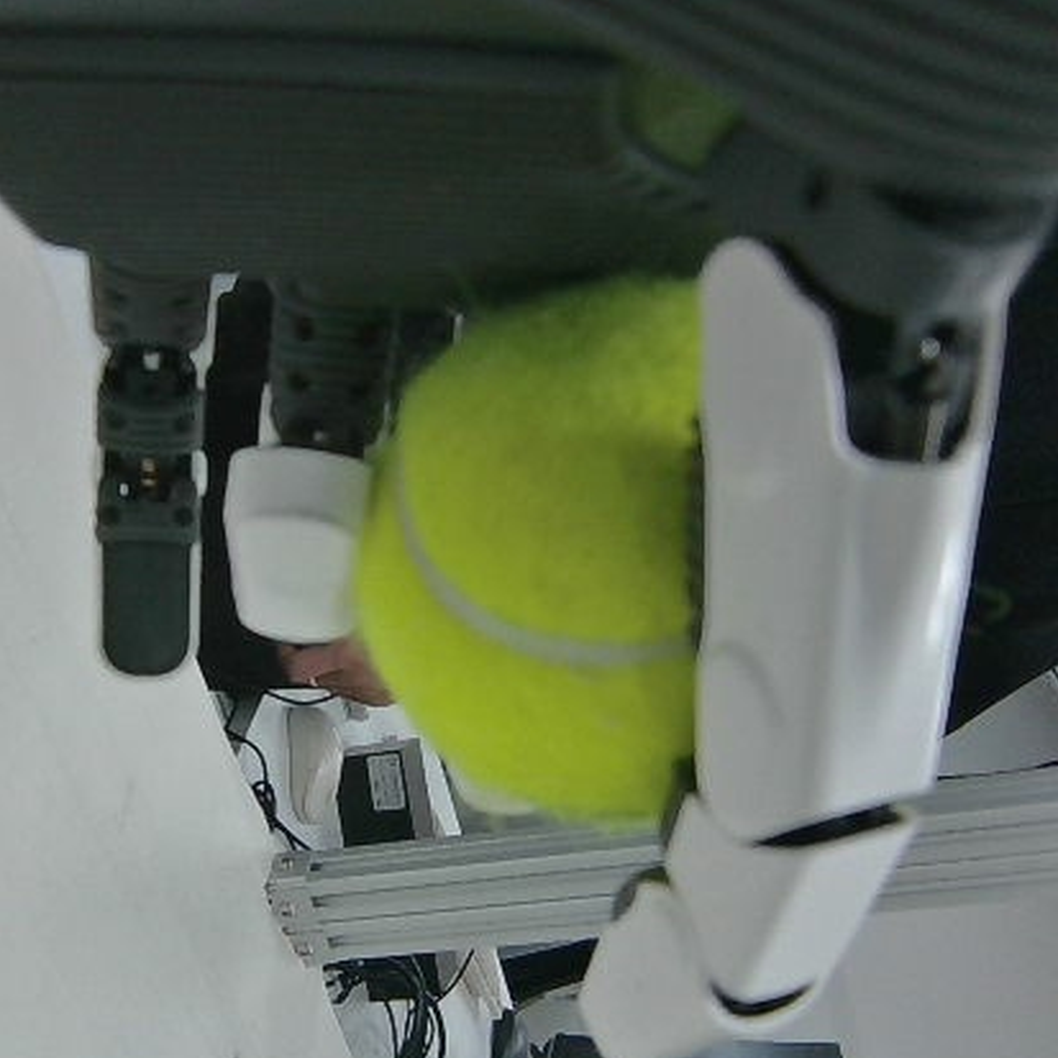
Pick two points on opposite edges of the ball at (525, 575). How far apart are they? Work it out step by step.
Physical size ≈ 4.9 cm
Endpoints: (523, 809), (529, 302)
Size in pixels = √((529 - 523)² + (809 - 302)²) = 507 px
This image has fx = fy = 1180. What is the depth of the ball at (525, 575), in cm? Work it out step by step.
Depth = focal length · physical size / size in pixels = 1180 · 4.9 / 507 = 11.4 cm
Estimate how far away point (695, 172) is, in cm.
8.3
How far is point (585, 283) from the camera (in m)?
0.11
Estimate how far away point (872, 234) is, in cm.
7.0
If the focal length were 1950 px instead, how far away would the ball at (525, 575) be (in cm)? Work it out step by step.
Depth = focal length · physical size / size in pixels = 1950 · 4.9 / 507 = 18.8 cm
